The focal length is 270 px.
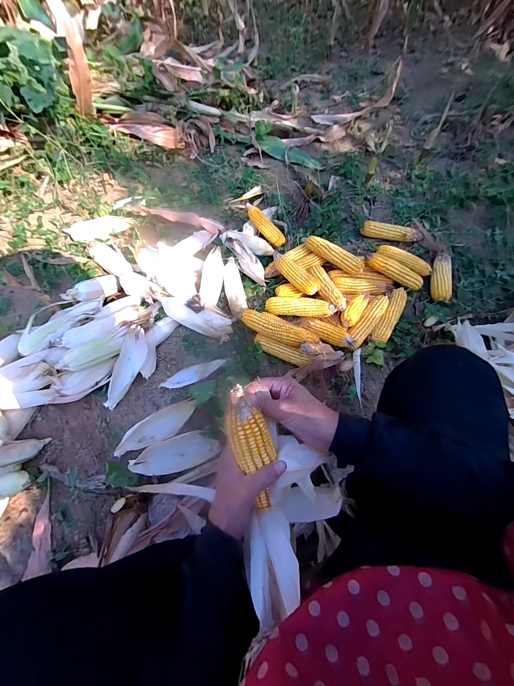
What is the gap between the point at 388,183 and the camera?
3.662 ft

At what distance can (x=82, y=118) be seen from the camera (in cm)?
111.3

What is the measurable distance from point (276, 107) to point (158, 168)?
2.174 feet

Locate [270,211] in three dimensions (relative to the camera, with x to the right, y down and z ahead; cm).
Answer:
(5.0, -49.0, 100.6)

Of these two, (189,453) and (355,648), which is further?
(189,453)

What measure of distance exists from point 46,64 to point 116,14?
2.354 ft

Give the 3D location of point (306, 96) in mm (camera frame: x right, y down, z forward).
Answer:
(262, -1323, 1456)

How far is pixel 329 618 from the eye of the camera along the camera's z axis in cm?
21.9

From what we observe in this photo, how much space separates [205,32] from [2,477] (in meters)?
2.502

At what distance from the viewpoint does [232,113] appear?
123.3cm

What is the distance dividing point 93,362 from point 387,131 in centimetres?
148.8

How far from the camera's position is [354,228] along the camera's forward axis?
39.39 inches

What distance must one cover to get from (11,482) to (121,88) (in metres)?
1.502

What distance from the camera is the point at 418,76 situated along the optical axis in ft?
4.913

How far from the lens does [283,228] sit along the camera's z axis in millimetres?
974

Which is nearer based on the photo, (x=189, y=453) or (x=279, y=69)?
(x=189, y=453)

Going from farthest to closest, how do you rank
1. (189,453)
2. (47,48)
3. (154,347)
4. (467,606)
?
(47,48) → (154,347) → (189,453) → (467,606)

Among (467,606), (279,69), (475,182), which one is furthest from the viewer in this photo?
(279,69)

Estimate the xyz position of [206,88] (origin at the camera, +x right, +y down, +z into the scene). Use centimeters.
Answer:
(-22.0, -109.0, 115.6)

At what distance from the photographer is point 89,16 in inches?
50.24

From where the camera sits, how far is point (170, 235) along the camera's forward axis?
1.037 meters

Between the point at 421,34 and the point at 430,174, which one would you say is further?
the point at 421,34

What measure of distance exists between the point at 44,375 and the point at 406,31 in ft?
8.910
